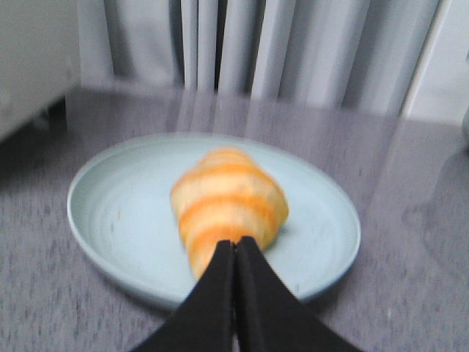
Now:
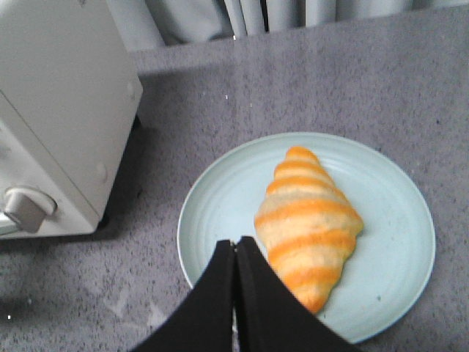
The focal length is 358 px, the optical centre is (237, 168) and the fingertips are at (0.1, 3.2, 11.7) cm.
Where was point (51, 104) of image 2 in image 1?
out of view
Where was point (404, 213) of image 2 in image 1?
[330, 222]
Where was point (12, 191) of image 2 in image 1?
out of view
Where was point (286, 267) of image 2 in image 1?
[200, 224]
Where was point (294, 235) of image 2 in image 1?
[215, 194]
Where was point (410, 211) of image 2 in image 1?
[335, 220]
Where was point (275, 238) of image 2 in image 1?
[193, 197]
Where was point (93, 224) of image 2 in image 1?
out of view
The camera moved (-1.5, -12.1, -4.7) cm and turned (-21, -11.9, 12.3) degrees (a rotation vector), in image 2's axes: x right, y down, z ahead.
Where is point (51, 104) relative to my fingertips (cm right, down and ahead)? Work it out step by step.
Match in image 1: out of view, so can't triangulate
Depth by eye ~ 26.2 cm
Right of the camera = (x - centre x) * depth / focal length = (51 - 237) * 26.2 / 358 = -13.6 cm
Down from the camera = (y - centre y) * depth / focal length = (104 - 168) * 26.2 / 358 = -4.7 cm
Offset = (right, down, depth) - fingertips = (-13.6, -4.7, 26.2) - (0.1, 3.2, 11.7) = (-13.7, -7.9, 14.5) cm
Between the fingers? no
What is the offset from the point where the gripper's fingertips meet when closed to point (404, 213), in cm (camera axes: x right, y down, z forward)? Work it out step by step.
Match in image 1: (330, 222)
Lens distortion: small
Without the rotation = (330, 222) rotated by (21, 11.9, -12.3) degrees = (414, 56)
Parallax in y = 56 - 213 = -157 px
Pixels from centre = 56 - 168 = -112 px
Depth = (focal length * move down - pixels from centre * move ahead) / parallax = (358 * (-12.1) - (-112) * (-4.7)) / (-157) = (-4331.8 - 526.4) / (-157) = -4858.2 / (-157) = 30.9 cm
Right of the camera = (x - centre x) * depth / focal length = (404 - 237) * 30.9 / 358 = 14.4 cm
Down from the camera = (y - centre y) * depth / focal length = (213 - 168) * 30.9 / 358 = 3.9 cm
Offset = (right, down, depth) - fingertips = (14.4, 3.9, 30.9) - (0.1, 3.2, 11.7) = (14.3, 0.7, 19.2) cm
Between the fingers? no
